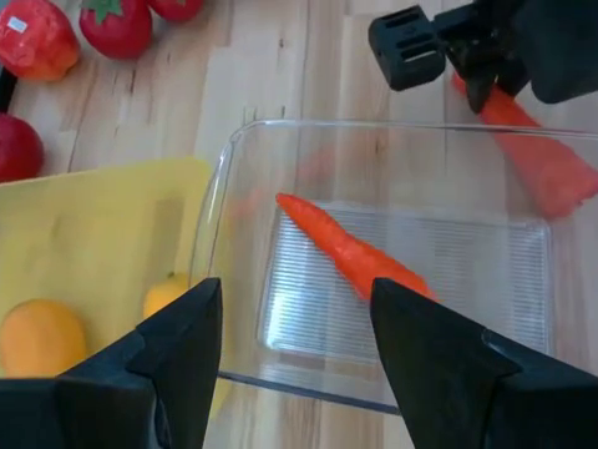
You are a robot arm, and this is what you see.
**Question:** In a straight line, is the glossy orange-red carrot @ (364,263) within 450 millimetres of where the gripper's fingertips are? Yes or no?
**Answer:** Yes

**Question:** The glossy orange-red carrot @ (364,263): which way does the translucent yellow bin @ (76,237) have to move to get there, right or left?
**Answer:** Right

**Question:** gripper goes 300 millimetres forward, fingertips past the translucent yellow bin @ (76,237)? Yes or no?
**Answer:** Yes

